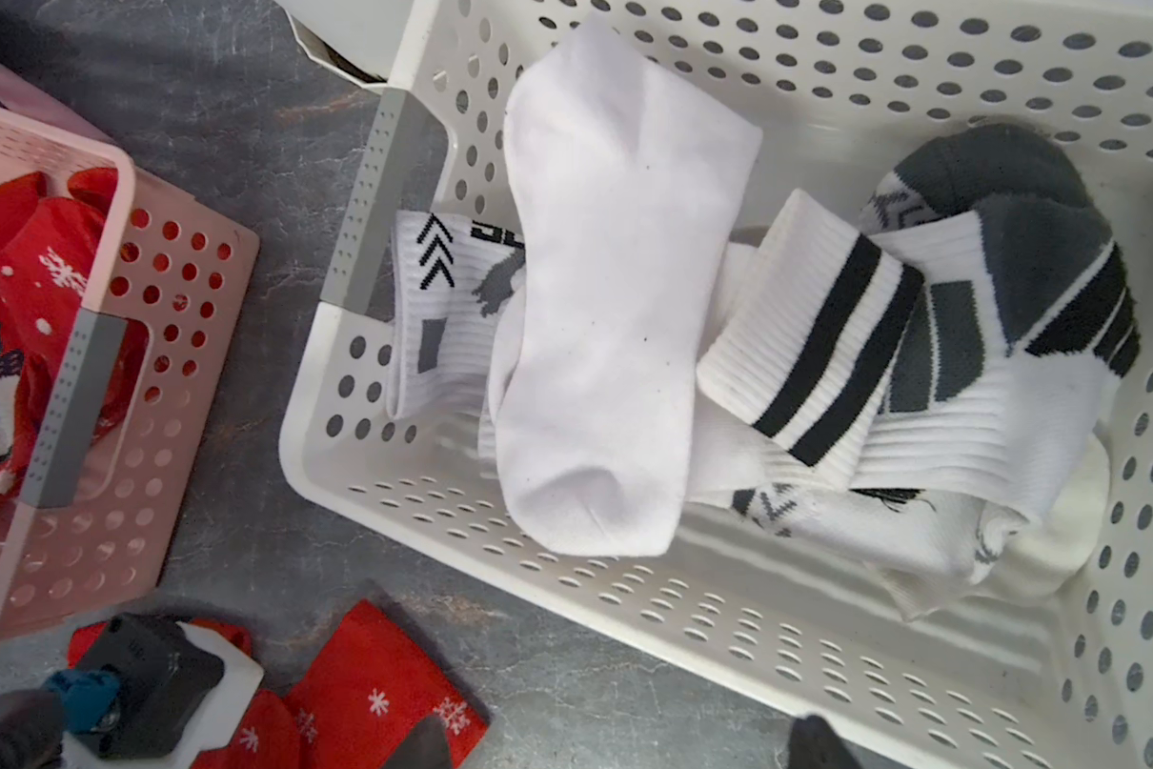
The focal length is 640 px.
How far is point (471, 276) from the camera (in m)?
0.272
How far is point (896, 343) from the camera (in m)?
0.207
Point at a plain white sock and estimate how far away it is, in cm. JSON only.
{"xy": [631, 157], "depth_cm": 22.4}
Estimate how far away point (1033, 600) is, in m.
0.231
